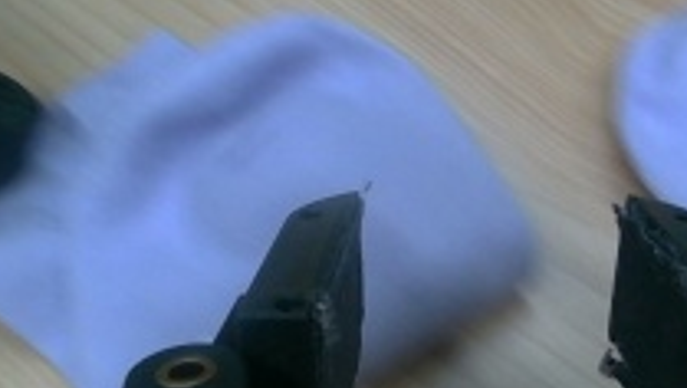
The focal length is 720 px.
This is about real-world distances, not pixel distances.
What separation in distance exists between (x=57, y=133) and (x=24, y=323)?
0.044 m

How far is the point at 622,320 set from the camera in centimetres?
9.3

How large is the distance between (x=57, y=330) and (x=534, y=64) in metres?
0.120

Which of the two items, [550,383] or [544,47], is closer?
[550,383]

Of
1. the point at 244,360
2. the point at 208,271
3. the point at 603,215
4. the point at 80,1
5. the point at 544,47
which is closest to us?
the point at 244,360

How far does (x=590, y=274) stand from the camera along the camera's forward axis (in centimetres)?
14.1

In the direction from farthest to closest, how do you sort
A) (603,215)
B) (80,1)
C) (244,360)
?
(80,1)
(603,215)
(244,360)

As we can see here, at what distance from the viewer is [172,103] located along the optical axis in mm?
155

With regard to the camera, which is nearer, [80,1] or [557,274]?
[557,274]

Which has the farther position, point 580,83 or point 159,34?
point 159,34

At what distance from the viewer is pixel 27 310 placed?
14.6 centimetres

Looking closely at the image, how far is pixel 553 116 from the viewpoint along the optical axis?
163 millimetres

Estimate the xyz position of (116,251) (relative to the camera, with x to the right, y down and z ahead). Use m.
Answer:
(-0.044, 0.012, 0.147)

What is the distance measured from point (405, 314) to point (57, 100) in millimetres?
104

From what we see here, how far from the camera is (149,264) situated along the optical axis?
0.437ft

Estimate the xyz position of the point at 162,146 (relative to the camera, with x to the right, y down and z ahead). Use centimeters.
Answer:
(-3.7, -1.0, 15.5)

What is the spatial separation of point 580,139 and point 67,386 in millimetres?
119

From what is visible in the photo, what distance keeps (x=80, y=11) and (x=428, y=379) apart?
0.133 m

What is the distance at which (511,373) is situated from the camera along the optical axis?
13.2 cm

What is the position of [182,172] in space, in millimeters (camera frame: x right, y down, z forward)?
(-33, -4, 153)

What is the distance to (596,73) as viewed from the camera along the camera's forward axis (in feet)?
0.550

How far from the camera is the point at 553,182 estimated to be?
15.4 centimetres

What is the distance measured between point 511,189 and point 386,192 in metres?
0.038
